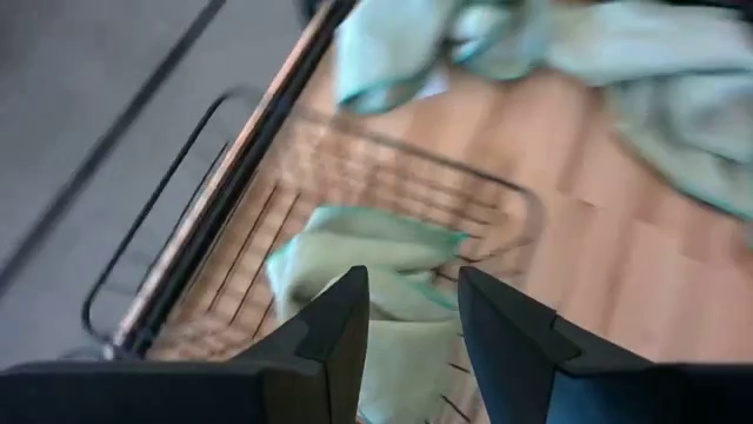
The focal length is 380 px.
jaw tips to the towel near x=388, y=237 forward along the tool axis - 246 millimetres
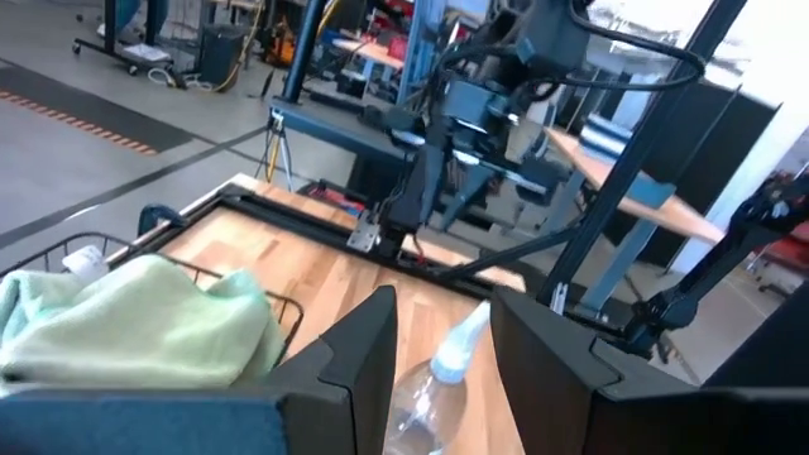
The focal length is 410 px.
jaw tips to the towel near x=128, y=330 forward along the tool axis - 221 millimetres
